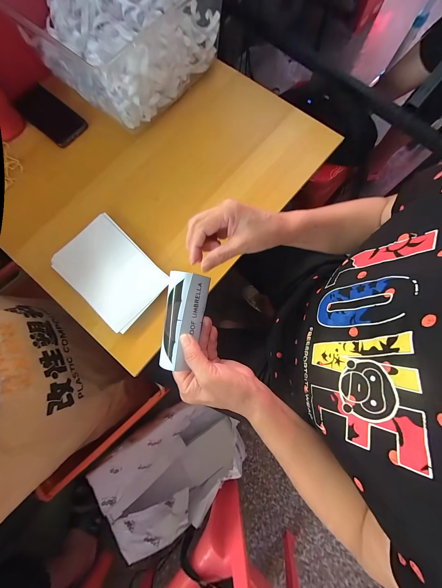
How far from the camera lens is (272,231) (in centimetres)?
27.6

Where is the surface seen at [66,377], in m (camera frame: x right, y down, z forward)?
(-0.309, 0.167, 0.461)

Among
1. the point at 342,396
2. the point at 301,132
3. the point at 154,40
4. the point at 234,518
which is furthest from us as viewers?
the point at 234,518

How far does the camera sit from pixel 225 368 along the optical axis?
0.885ft

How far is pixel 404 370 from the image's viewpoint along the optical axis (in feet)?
0.57

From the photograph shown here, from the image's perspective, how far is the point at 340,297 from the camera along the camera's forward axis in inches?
10.10

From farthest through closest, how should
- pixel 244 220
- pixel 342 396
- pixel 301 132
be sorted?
pixel 301 132 → pixel 244 220 → pixel 342 396

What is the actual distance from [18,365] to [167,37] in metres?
0.61

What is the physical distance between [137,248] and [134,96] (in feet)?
0.86

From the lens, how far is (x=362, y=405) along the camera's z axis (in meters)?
0.20

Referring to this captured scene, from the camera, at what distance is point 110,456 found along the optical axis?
0.68m

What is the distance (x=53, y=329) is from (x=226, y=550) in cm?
62.9

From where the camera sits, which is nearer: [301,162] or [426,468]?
[426,468]

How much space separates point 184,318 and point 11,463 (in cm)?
40.4

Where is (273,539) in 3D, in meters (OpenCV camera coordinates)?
(0.182, 0.859, 0.806)

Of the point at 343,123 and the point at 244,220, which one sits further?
the point at 343,123

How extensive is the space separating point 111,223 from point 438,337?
457mm

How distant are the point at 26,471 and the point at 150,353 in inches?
12.46

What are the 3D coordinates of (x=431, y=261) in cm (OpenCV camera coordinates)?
(17.2, -2.7, 18.8)

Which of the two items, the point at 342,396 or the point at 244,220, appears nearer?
the point at 342,396

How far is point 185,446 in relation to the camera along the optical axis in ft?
2.53

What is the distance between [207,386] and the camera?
9.89 inches

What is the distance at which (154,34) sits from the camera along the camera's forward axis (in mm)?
378
